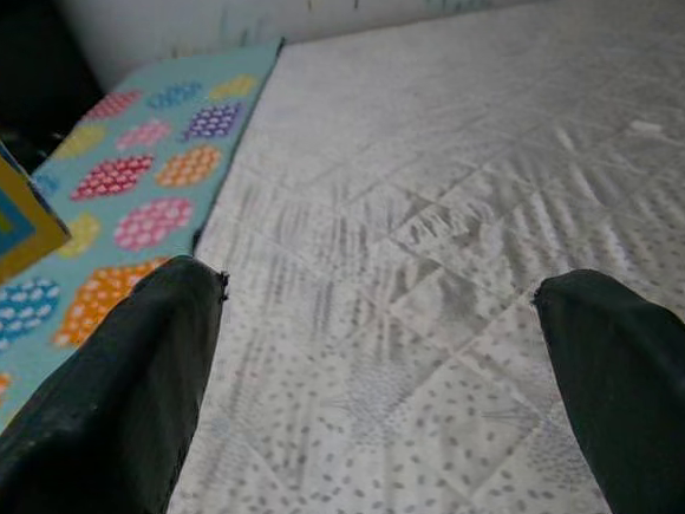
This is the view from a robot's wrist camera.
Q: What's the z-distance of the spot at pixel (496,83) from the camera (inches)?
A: 35.0 inches
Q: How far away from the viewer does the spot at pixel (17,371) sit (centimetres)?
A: 57.3 centimetres
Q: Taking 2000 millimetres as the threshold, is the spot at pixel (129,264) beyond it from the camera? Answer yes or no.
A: no
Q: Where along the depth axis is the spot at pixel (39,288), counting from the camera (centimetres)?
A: 68.8 centimetres
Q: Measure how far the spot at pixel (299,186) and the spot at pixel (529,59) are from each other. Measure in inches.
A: 21.4 inches
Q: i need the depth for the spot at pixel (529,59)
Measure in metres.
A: 0.943 metres
